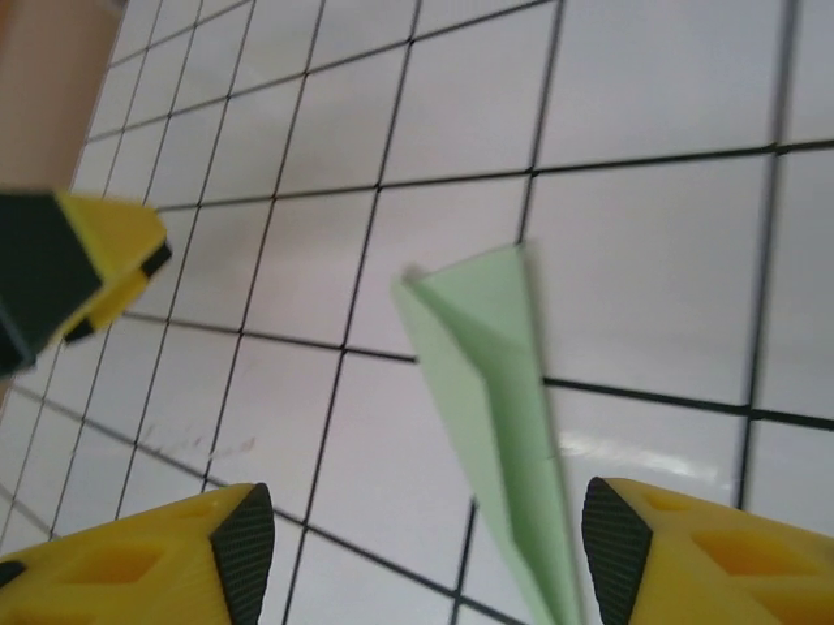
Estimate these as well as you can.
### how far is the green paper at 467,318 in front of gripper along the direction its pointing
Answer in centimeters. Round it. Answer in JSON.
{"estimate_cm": 16}

